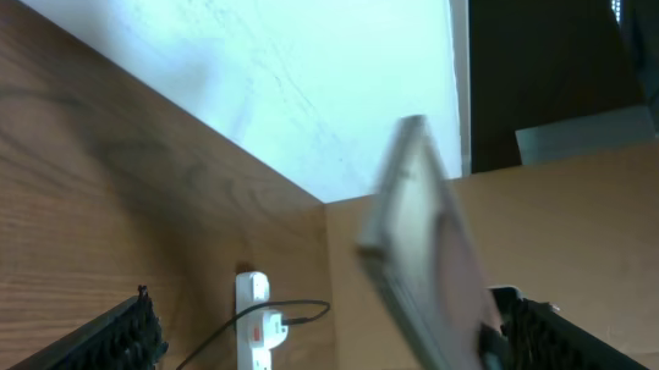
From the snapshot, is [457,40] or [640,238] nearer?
[457,40]

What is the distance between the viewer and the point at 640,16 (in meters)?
2.62

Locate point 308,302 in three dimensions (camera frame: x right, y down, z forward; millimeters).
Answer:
(-43, 247, 842)

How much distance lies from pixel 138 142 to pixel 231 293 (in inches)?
9.88

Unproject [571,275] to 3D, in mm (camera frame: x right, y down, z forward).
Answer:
(487, 182, 776)

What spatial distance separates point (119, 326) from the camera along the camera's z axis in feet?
0.26

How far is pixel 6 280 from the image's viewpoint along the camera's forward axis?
0.30 meters

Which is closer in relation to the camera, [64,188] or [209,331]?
[64,188]

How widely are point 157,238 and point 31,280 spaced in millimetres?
146

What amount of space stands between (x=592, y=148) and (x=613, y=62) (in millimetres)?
217

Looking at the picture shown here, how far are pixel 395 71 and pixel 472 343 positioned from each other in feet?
1.34

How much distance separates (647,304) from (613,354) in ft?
2.87

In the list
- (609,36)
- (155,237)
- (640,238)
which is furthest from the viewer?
(609,36)

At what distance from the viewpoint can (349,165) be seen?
820mm

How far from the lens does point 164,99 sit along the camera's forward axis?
1.678ft

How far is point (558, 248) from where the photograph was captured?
2.615 feet

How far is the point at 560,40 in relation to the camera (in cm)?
92.5

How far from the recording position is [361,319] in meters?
0.94

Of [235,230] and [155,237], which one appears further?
[235,230]

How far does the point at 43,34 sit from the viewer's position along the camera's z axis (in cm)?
36.2

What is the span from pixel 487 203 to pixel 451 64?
1.524 feet

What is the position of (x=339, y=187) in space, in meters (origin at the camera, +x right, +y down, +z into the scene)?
(0.025, 0.006, 0.958)

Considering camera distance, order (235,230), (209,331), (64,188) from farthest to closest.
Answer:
(235,230) > (209,331) > (64,188)
